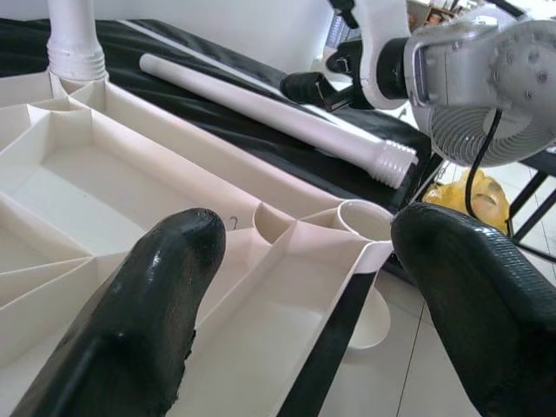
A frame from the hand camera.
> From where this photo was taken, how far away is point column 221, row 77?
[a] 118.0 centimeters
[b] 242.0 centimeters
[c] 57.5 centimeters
[c] 57.5 centimeters
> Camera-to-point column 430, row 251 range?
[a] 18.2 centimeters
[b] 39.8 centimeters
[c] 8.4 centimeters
[c] 8.4 centimeters
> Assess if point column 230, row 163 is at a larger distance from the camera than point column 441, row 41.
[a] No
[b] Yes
[b] Yes
